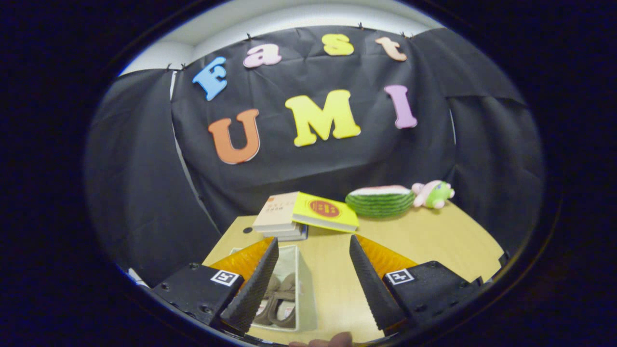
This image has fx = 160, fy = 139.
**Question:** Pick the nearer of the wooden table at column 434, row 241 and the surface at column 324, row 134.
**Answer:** The wooden table at column 434, row 241

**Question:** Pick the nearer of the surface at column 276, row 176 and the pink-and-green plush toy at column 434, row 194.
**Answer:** The pink-and-green plush toy at column 434, row 194

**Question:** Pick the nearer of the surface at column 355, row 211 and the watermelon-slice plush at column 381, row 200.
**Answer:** The watermelon-slice plush at column 381, row 200

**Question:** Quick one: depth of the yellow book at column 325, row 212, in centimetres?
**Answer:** 59.6 centimetres

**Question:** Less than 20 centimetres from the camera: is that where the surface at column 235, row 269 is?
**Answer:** Yes

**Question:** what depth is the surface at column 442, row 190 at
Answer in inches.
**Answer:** 19.2 inches

